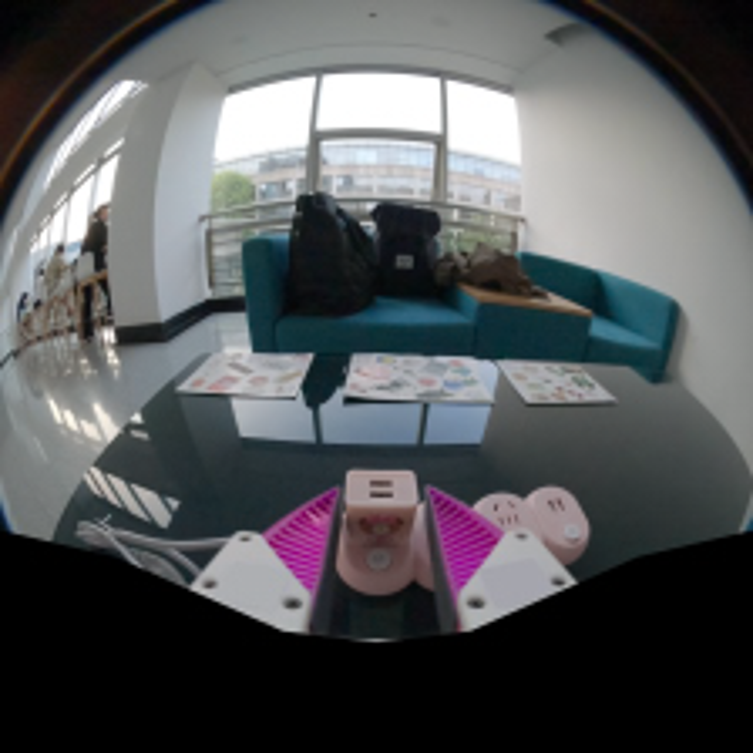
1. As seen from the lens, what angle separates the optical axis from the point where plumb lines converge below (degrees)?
63
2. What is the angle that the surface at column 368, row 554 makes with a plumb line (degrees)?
63
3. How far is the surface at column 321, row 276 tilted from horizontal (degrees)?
86
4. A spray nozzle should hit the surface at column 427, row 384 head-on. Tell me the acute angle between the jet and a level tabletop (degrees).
90
